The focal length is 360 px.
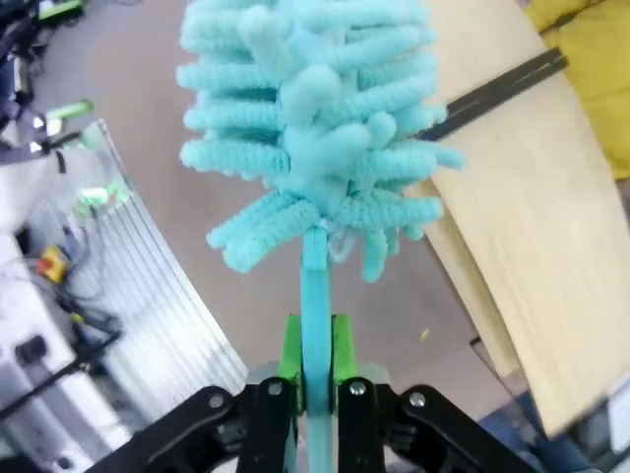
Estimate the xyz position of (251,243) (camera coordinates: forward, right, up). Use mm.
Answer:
(109, -20, 0)

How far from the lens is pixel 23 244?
876 mm

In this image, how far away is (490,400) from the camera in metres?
0.68

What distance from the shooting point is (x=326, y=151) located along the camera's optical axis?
0.10 m

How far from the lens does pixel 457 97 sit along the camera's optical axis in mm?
287

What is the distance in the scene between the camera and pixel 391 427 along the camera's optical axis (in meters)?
0.09

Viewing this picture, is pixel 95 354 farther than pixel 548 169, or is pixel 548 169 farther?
pixel 95 354

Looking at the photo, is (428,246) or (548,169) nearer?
(548,169)

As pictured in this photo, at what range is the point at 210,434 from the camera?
0.289ft

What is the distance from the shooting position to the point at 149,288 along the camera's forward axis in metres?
0.87

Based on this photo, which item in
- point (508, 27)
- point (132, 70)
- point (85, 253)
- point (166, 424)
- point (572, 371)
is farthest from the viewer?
point (85, 253)

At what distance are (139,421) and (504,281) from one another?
1104 millimetres

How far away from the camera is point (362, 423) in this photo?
0.09 meters

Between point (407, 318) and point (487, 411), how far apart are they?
31.8cm

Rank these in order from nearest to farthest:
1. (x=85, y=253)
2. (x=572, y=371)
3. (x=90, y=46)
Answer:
(x=572, y=371)
(x=85, y=253)
(x=90, y=46)

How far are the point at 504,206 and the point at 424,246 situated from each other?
353 millimetres

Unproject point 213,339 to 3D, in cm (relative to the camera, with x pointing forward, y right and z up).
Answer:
(86.6, -26.1, -24.4)

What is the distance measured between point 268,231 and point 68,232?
1.02m

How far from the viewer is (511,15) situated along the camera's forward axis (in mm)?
265

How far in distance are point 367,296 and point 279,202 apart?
1.890 feet

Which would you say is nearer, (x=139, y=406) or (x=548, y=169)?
(x=548, y=169)

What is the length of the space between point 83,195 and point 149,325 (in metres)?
0.39

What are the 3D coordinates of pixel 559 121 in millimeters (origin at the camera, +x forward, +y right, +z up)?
(277, 241, 121)
